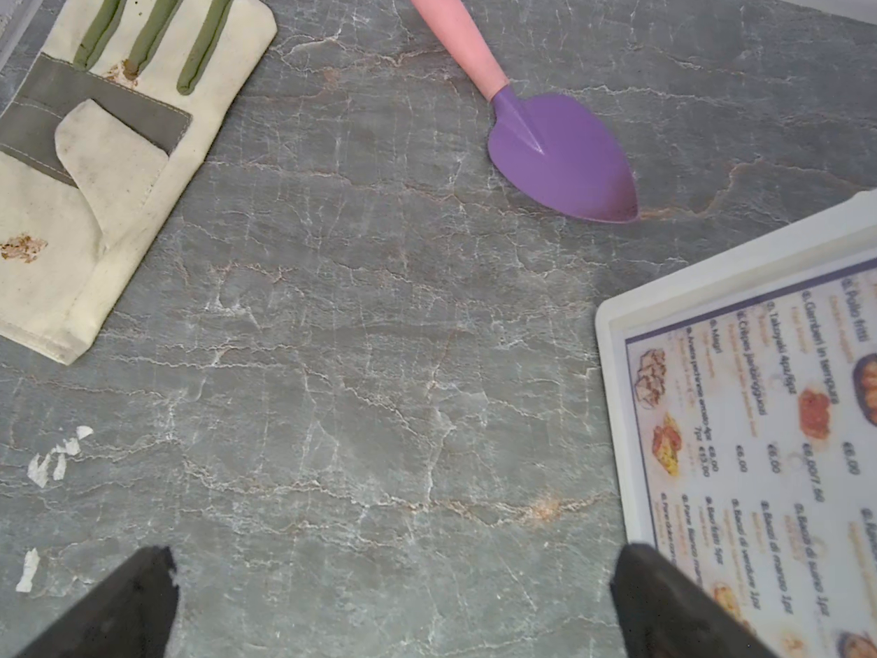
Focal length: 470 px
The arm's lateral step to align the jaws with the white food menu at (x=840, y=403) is 16 cm to the right.
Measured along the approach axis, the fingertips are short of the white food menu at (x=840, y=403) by 7 cm.
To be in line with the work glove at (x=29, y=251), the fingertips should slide 22 cm to the left.
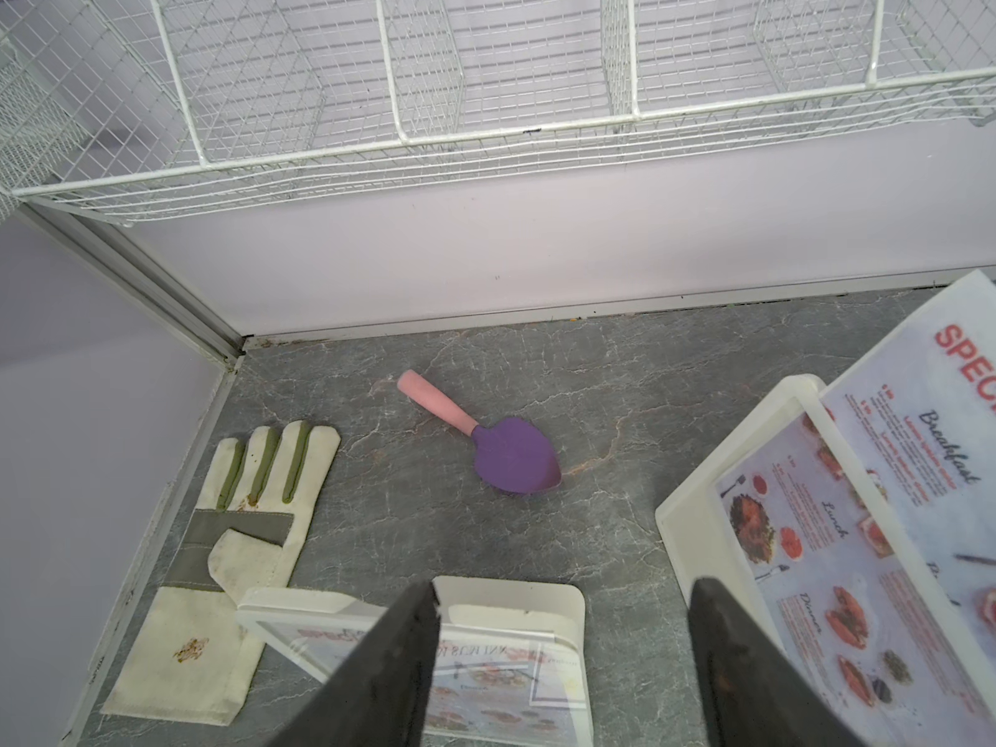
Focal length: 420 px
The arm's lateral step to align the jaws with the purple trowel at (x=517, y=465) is 4 cm to the left.
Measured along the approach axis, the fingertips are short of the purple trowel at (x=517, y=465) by 28 cm.
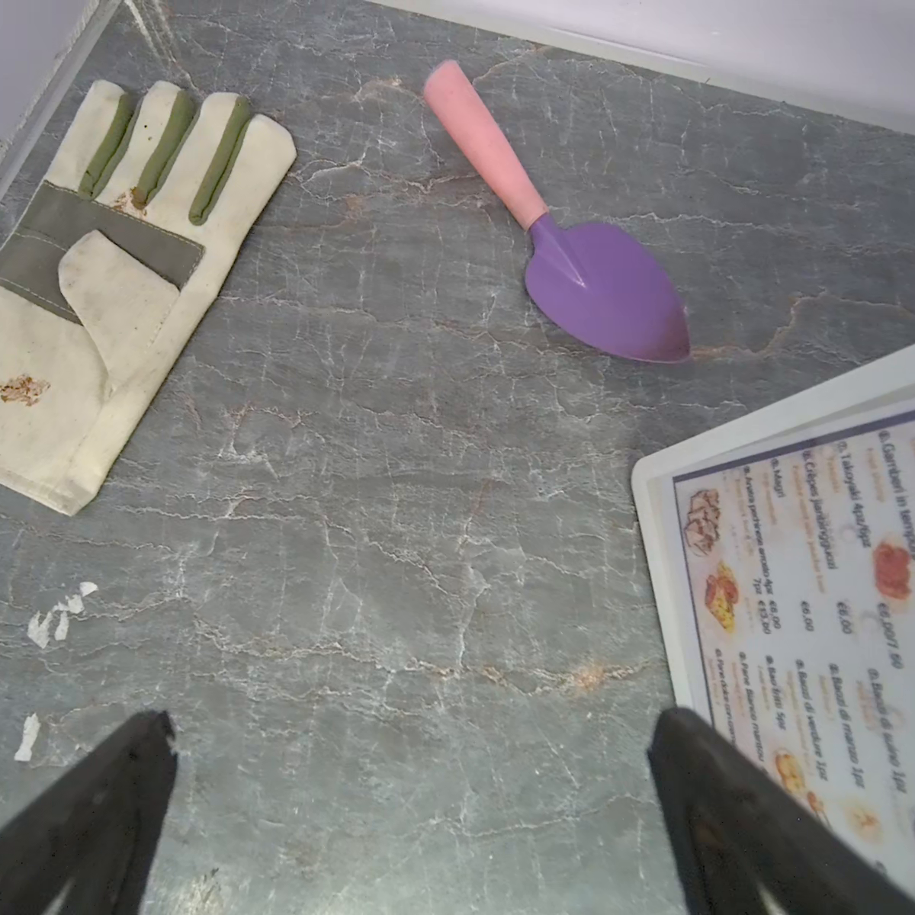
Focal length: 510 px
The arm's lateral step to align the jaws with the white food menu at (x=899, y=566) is 14 cm to the right.
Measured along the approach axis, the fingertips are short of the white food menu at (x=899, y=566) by 6 cm.
